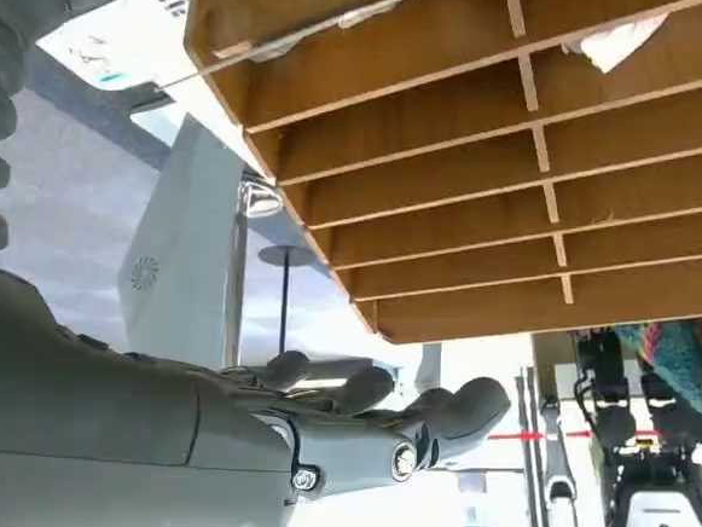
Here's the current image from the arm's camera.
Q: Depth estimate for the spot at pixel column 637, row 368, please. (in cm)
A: 194.2 cm
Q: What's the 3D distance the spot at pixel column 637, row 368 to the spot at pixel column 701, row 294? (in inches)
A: 78.3 in
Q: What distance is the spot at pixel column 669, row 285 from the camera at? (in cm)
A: 22.8 cm
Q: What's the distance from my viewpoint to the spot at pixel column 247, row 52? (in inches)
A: 6.8 in
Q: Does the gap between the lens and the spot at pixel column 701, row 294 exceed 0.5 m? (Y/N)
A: N
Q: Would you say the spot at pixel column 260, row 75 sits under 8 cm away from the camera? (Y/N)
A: N
